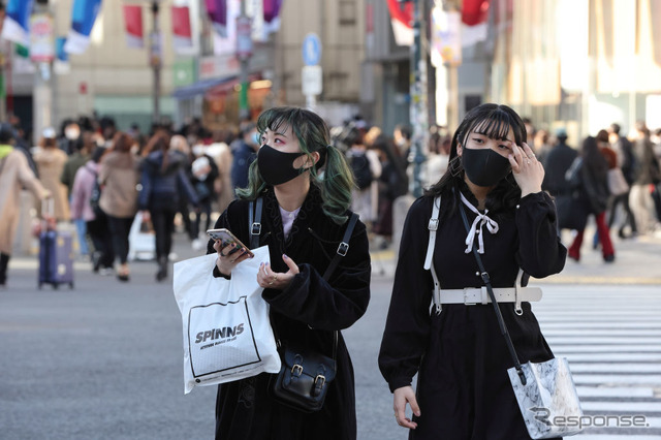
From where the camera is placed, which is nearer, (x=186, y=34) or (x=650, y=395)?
(x=650, y=395)

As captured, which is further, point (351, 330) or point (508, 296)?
point (351, 330)

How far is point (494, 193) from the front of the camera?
14.9 ft

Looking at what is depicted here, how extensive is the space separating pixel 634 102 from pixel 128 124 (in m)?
44.3

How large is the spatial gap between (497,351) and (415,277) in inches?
14.7

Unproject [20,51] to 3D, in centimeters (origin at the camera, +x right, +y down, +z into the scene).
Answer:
(-1223, -665, 5319)

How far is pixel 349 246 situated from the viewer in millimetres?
4676

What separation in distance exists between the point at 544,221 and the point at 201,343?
1.22 m

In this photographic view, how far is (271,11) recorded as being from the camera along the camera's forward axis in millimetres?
40469

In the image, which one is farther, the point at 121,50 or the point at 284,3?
the point at 121,50

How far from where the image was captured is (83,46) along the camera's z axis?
39750mm

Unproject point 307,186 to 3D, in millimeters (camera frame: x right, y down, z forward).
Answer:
(-83, -119, 4801)

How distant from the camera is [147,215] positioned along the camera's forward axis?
69.7ft

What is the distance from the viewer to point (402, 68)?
1857 inches

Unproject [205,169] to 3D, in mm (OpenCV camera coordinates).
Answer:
(-2163, -864, 23266)

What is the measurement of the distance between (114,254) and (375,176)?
5.29 metres

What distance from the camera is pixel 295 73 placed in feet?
160

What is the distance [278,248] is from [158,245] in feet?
41.8

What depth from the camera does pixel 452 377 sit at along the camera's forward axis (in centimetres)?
436

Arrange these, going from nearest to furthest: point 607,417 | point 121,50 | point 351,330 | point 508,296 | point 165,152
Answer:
point 508,296 < point 607,417 < point 351,330 < point 165,152 < point 121,50

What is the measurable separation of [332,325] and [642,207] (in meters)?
20.5

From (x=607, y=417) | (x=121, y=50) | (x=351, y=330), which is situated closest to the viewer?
(x=607, y=417)

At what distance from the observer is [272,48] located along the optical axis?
4928 cm
